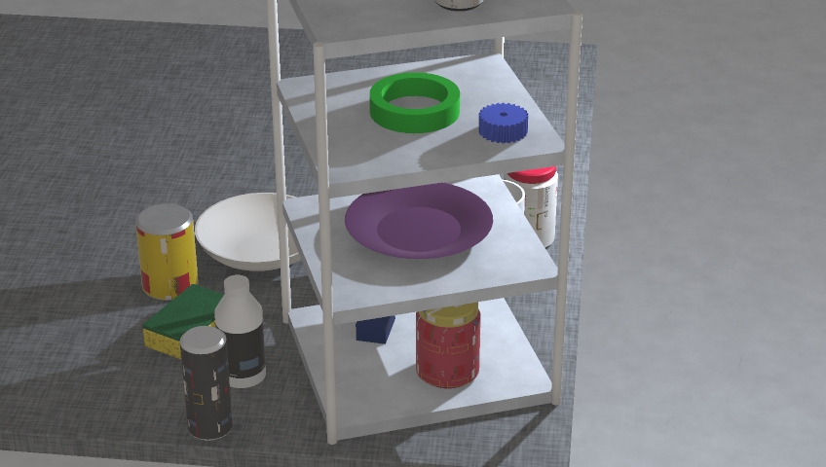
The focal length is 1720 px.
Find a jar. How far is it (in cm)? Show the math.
Location: (448, 345)
Endpoints: (416, 344), (479, 344)
Span in pixels = 479 - 416 = 63 px
Physical span ≈ 7.6 cm
Distance = focal length · physical span / span in pixels = 1720 · 7.6 / 63 = 207.5 cm
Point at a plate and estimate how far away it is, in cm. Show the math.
Location: (419, 221)
Endpoints: (349, 232), (491, 212)
Span in pixels = √((491 - 349)² + (232 - 212)²) = 143 px
Physical span ≈ 17.4 cm
Distance = focal length · physical span / span in pixels = 1720 · 17.4 / 143 = 209.3 cm
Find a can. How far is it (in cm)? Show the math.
Location: (206, 382)
Endpoints: (202, 326), (210, 440)
Span in pixels = √((210 - 202)² + (440 - 326)²) = 114 px
Physical span ≈ 14.0 cm
Distance = focal length · physical span / span in pixels = 1720 · 14.0 / 114 = 211.2 cm
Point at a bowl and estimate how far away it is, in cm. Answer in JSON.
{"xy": [244, 233], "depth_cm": 240.3}
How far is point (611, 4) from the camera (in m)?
4.764
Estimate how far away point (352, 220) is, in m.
2.060
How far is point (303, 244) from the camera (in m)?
2.046
